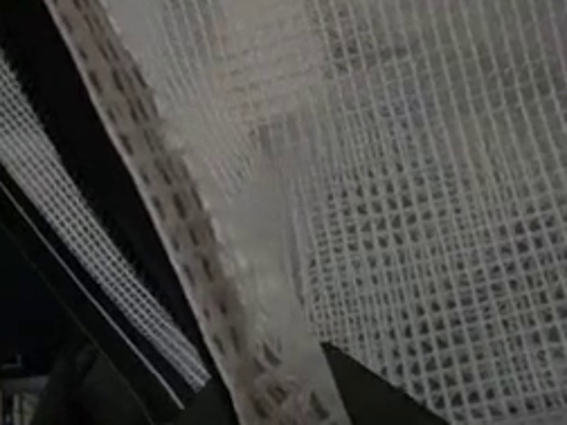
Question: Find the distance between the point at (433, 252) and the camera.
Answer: 16.2 centimetres.

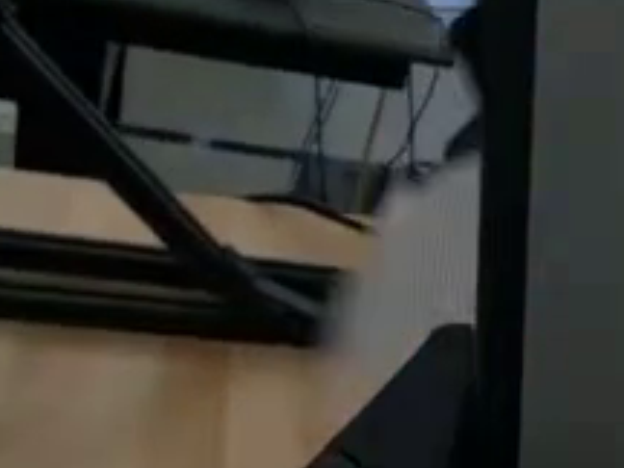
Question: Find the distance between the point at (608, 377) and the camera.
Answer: 6.8 centimetres.

